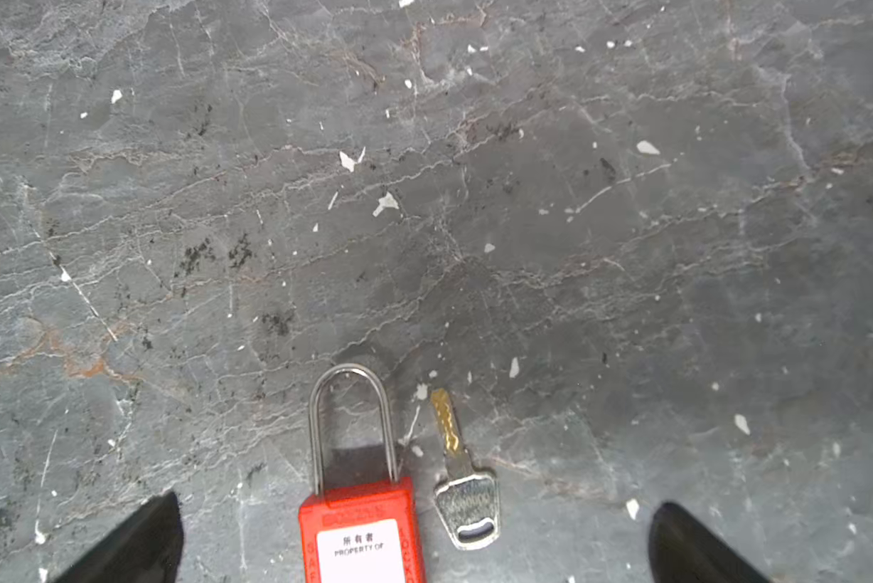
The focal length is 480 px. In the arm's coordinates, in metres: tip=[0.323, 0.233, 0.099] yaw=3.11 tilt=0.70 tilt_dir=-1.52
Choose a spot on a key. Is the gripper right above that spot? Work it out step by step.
Key: at (464, 488)
Going straight down, the gripper lands at: (428, 448)
Gap right in the picture ≈ 0.013 m
Gap up in the picture ≈ -0.013 m
Picture right, in the arm's axes = (cos(yaw), sin(yaw)) = (cos(3.11), sin(3.11)) = (-1.000, 0.032)
Picture up, in the arm's axes = (-sin(yaw), cos(yaw)) = (-0.032, -1.000)
Move = gap right × picture right + gap up × picture up = 0.013 × (-1.000, 0.032) + (-0.013) × (-0.032, -1.000) = (-0.013, 0.013) m
Goal = tip + move = (0.323, 0.233) + (-0.013, 0.013) = (0.310, 0.246) m
Distance to move = √((-0.013)² + 0.013²) = 0.018 m
Lined up (within 0.02 m)? 0.018 < 0.02, so yes
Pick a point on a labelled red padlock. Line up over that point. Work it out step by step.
Labelled red padlock: at (365, 569)
Going straight down, the gripper lands at: (428, 448)
Gap right in the picture ≈ -0.021 m
Gap up in the picture ≈ -0.033 m
Picture right, in the arm's axes = (cos(yaw), sin(yaw)) = (cos(3.11), sin(3.11)) = (-1.000, 0.032)
Picture up, in the arm's axes = (-sin(yaw), cos(yaw)) = (-0.032, -1.000)
Move = gap right × picture right + gap up × picture up = -0.021 × (-1.000, 0.032) + (-0.033) × (-0.032, -1.000) = (0.022, 0.032) m
Goal = tip + move = (0.323, 0.233) + (0.022, 0.032) = (0.345, 0.265) m
Distance to move = √(0.022² + 0.032²) = 0.039 m
Lined up before moving (within 0.02 m)? 0.039 ≥ 0.02, so no
